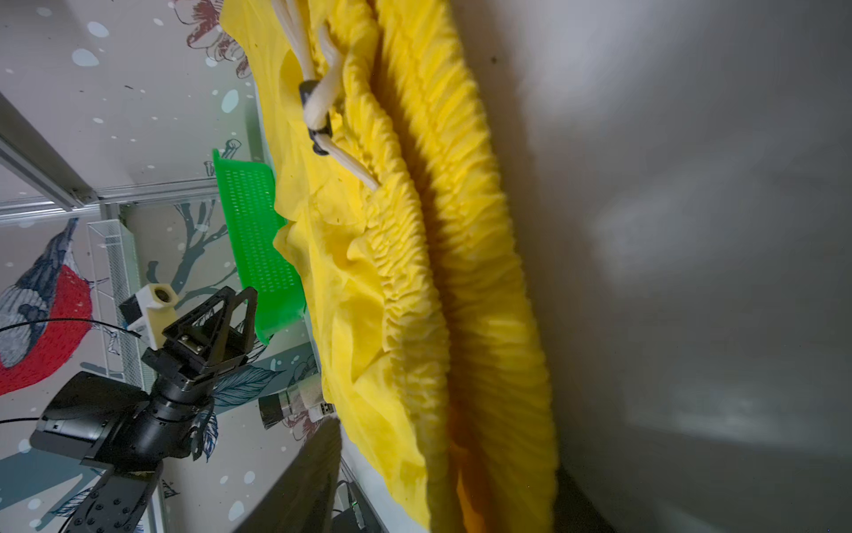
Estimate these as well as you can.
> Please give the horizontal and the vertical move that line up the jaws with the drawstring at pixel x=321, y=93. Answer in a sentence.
That's 1.1 in left and 3.5 in up.
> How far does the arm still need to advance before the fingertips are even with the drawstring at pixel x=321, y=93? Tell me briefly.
Estimated 1.5 in.
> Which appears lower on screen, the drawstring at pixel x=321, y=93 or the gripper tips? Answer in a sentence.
The gripper tips are lower in the picture.
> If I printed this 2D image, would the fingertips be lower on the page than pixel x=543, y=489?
No.
